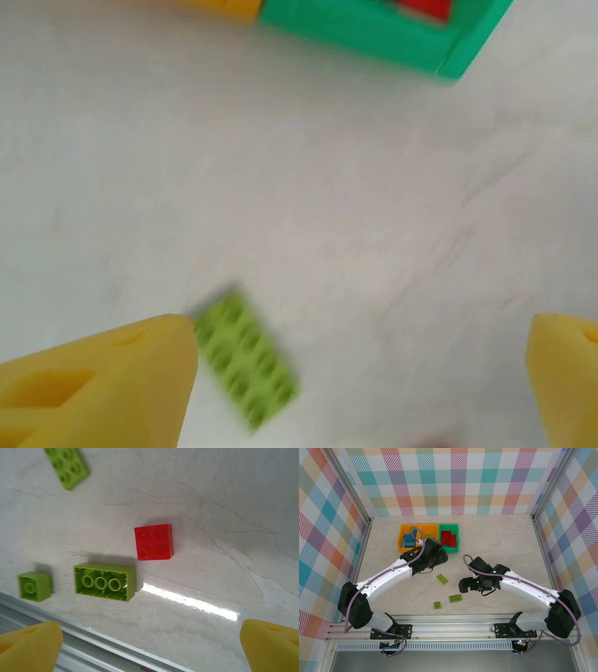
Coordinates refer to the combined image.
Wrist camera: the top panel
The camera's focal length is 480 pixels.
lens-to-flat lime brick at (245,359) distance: 23.8 centimeters.
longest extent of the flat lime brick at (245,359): 6.8 centimeters.
